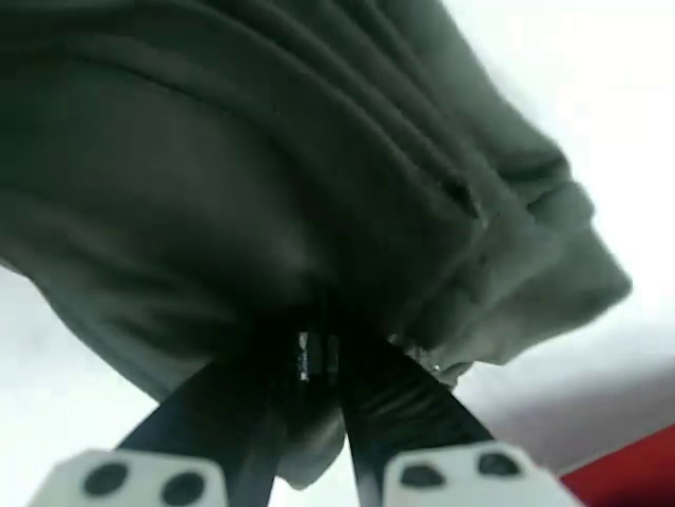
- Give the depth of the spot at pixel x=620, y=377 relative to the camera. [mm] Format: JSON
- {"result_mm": 148}
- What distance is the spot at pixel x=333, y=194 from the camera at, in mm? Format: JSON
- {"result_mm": 121}
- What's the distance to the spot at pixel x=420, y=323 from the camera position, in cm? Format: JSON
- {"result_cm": 13.7}
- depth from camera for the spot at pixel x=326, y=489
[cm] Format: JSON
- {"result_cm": 16.2}
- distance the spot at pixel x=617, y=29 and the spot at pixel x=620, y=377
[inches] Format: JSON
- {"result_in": 4.0}
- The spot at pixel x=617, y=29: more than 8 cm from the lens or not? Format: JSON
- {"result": true}
